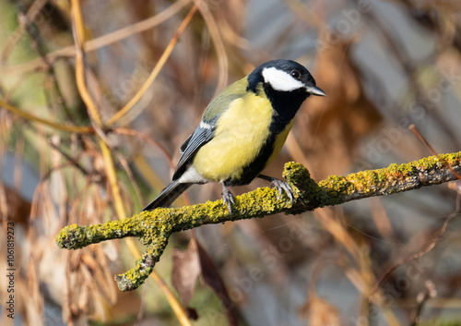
How far away does the great tit located at (242,132) sit from the point where this was shot?
Answer:
16.3 inches
